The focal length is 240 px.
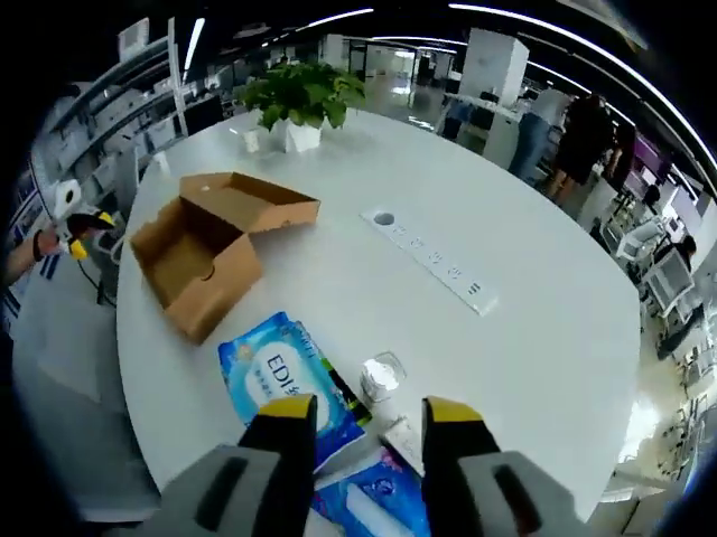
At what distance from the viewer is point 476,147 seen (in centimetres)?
295.5

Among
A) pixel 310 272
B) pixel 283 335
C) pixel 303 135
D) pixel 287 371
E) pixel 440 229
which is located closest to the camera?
pixel 287 371

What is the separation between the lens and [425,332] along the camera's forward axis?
0.311 metres

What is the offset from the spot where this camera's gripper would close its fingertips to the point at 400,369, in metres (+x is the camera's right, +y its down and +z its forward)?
(0.012, 0.006, 0.041)

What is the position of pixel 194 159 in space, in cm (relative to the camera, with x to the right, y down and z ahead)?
(-74.0, -54.7, 68.3)

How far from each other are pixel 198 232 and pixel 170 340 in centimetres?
24.9

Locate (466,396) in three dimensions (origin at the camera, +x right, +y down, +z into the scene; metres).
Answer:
(0.124, 0.139, 0.260)

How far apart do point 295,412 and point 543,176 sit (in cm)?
310.0

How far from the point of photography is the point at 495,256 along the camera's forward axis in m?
0.407

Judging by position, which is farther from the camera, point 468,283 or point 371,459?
point 468,283

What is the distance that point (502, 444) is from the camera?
8.58 inches

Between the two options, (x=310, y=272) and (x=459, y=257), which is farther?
(x=459, y=257)

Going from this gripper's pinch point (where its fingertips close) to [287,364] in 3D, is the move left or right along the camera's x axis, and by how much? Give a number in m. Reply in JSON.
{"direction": "left", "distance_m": 0.101}

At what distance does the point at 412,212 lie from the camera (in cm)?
46.3

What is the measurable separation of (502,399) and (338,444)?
0.217 m

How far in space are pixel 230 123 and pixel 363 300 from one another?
1490 mm

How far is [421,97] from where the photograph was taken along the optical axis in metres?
3.857

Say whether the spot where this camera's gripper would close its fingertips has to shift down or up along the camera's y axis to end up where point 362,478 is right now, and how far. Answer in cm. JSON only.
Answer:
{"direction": "down", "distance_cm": 11.8}

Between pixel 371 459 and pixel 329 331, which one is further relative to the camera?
pixel 329 331

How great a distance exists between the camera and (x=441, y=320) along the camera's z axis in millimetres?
324

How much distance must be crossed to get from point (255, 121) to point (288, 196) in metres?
1.024

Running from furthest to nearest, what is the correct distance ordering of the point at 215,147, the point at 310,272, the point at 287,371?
the point at 215,147, the point at 310,272, the point at 287,371

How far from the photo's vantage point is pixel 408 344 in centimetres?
30.1

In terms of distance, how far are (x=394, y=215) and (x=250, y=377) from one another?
381mm

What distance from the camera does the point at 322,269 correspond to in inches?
14.42

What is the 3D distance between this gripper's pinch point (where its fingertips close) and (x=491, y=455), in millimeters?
78

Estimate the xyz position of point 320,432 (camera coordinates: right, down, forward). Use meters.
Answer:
(-0.049, 0.148, 0.206)
